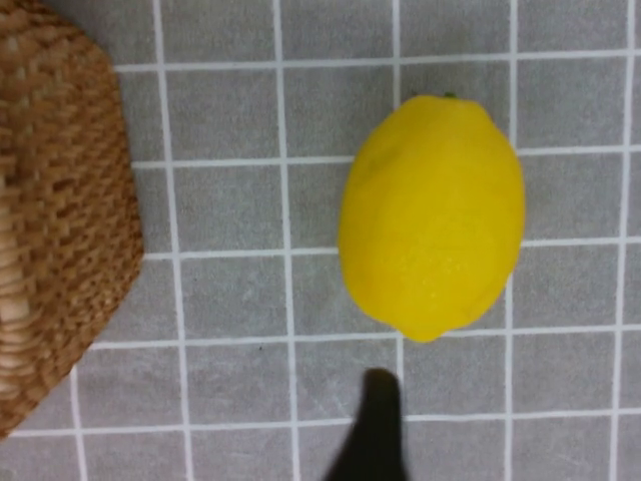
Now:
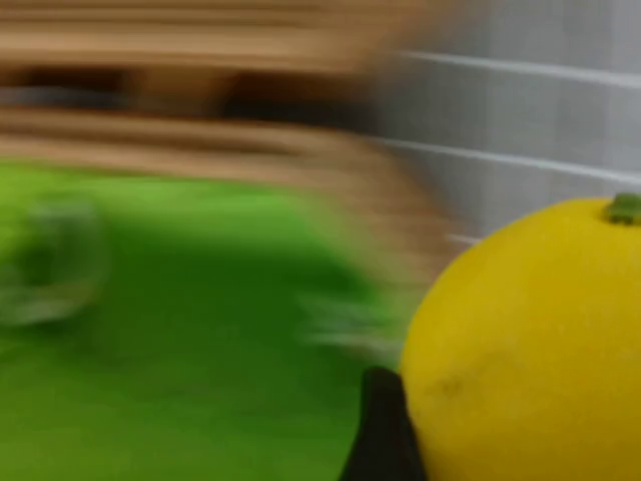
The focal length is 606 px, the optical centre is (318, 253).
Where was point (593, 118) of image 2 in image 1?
out of view
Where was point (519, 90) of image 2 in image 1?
out of view
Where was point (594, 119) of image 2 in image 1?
out of view
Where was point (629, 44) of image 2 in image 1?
out of view
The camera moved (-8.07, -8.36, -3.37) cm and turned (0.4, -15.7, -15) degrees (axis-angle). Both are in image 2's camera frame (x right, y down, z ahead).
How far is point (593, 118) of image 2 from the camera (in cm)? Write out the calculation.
In image 1: out of view, so can't triangulate
Depth by eye ~ 26.4 cm
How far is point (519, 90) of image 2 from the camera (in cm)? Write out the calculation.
In image 1: out of view, so can't triangulate
Depth by eye ~ 26.9 cm
